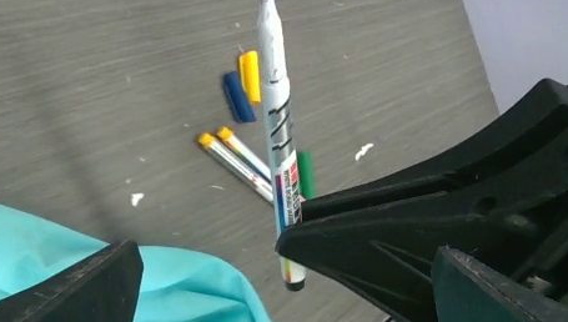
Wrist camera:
Tell me the distance from the camera to pixel (166, 11). Tell me briefly. -> About 0.405 m.
From where the camera is, is pixel (239, 242) the more distant one compared to pixel (41, 235)? -> Yes.
whats closer to the camera pixel (26, 94) or pixel (546, 71)
Tell me briefly. -> Closer: pixel (26, 94)
In this picture, how far from the camera is pixel (212, 184)? Tell me briefly. -> 0.400 m from the camera.
Camera distance of pixel (112, 182)? Tell me briefly. -> Estimated at 0.351 m.
So how far is pixel (41, 235) from pixel (112, 182)? Tell me briefly. -> About 0.062 m, straight-line.
